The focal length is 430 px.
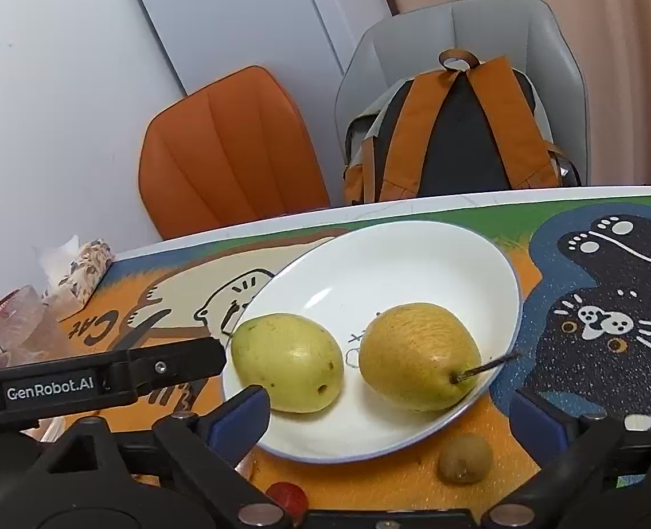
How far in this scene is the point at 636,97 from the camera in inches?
41.62

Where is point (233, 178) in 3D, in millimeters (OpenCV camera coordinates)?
(-249, -227, 1107)

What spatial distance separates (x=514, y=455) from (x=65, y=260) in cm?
72.8

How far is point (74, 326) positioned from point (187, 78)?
829 millimetres

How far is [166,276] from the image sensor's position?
21.78 inches

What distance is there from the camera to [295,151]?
0.999 metres

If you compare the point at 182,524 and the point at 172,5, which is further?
the point at 172,5

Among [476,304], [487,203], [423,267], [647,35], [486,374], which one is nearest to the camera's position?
[486,374]

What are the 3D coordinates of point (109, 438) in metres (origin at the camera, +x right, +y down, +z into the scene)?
(-0.049, 0.037, 0.080)

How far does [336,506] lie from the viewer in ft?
0.704

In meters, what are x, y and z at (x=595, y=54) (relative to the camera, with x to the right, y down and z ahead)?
(0.818, -0.688, 1.029)

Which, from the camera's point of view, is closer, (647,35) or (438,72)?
(438,72)

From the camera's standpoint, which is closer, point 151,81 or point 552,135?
point 552,135

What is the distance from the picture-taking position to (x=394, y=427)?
0.228 metres

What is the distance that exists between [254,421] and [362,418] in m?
0.142

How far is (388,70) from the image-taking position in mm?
747

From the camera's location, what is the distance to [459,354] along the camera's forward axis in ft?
0.619

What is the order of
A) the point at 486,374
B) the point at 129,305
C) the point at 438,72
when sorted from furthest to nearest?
the point at 438,72
the point at 129,305
the point at 486,374

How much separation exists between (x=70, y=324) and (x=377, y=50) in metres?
0.726

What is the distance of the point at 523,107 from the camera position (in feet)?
1.778

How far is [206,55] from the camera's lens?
1.056 metres

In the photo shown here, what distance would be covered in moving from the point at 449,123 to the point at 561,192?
30.2 cm

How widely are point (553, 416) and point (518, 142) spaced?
542mm
